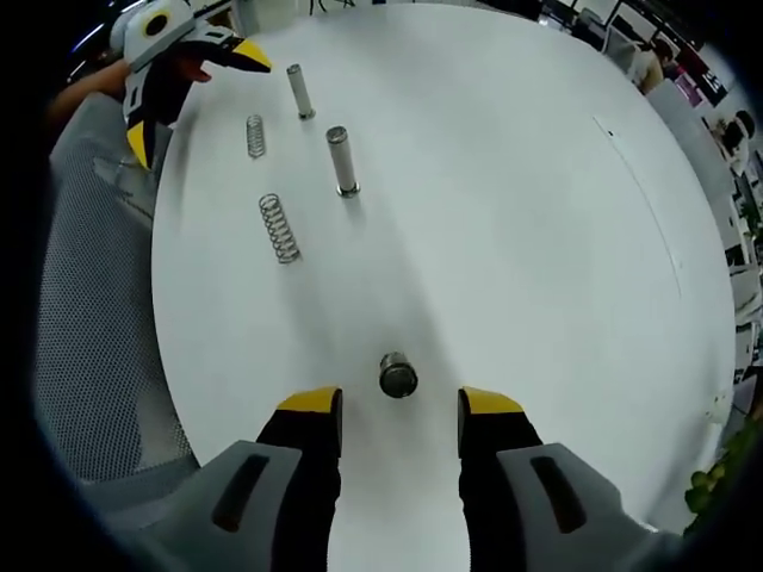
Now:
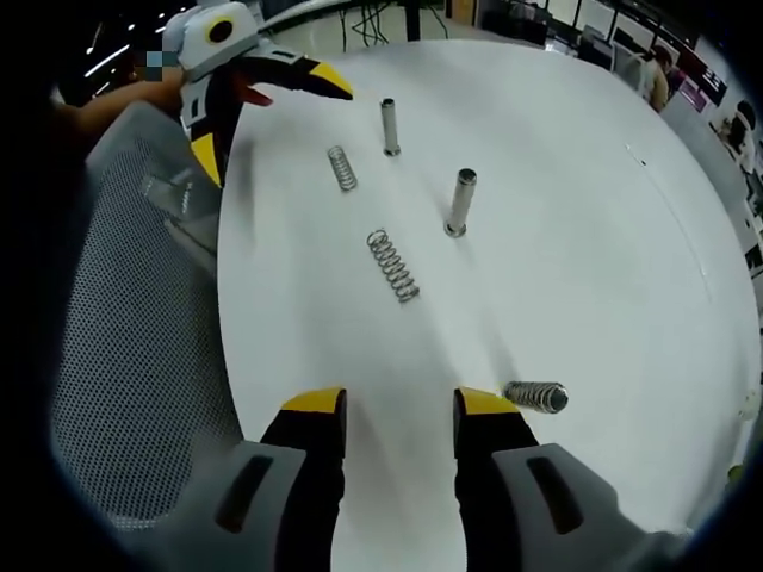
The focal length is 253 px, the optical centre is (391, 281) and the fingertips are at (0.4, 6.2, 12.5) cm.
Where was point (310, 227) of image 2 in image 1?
[222, 194]
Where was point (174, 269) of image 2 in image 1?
[119, 239]
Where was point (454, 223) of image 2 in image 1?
[344, 183]
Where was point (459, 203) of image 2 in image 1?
[337, 162]
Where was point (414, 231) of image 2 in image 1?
[309, 195]
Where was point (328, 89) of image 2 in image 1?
[249, 65]
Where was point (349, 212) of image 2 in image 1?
[255, 179]
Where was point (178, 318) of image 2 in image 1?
[119, 282]
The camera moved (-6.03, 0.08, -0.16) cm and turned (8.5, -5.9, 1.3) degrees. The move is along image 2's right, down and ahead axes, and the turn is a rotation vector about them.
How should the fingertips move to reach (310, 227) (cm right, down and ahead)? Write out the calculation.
Match in image 1: (222, 194)
Lens distortion: too large to triangulate
Estimated depth ≈ 19.7 cm
Right of the camera ≈ -6.6 cm
Down from the camera ≈ -4.5 cm
Offset = (right, down, depth) - fingertips = (-6.6, -4.5, 19.7) - (0.4, 6.2, 12.5) = (-7.0, -10.7, 7.2) cm
Between the fingers? no
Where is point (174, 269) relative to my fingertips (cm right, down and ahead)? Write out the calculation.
Match in image 1: (119, 239)
Lens distortion: too large to triangulate
Estimated depth ≈ 17.4 cm
Right of the camera ≈ -20.6 cm
Down from the camera ≈ -1.1 cm
Offset = (right, down, depth) - fingertips = (-20.6, -1.1, 17.4) - (0.4, 6.2, 12.5) = (-21.0, -7.3, 4.9) cm
Between the fingers? no
